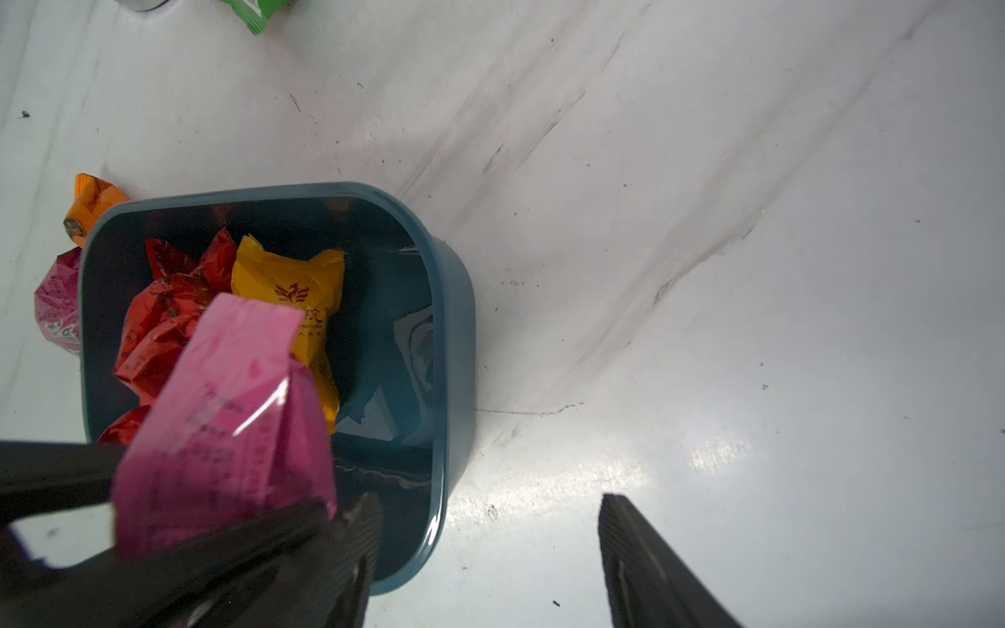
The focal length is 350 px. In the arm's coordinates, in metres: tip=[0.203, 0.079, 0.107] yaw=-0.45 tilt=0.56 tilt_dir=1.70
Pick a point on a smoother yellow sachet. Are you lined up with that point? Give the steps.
Smoother yellow sachet: pixel (298, 284)
Going straight down, the gripper lands at: (552, 418)
Offset right in the picture ≈ -0.128 m
Offset up in the picture ≈ 0.065 m
Picture right, in the arm's axes = (cos(yaw), sin(yaw)) = (cos(-0.45), sin(-0.45)) = (0.900, -0.435)
Picture up, in the arm's axes = (-sin(yaw), cos(yaw)) = (0.435, 0.900)
Move = offset right × picture right + offset up × picture up = -0.128 × (0.900, -0.435) + 0.065 × (0.435, 0.900) = (-0.087, 0.114) m
Goal = tip + move = (0.203, 0.079) + (-0.087, 0.114) = (0.116, 0.193) m
Length of the move = √((-0.087)² + 0.114²) = 0.143 m
Lined up (within 0.02 m)? 0.143 ≥ 0.02, so no
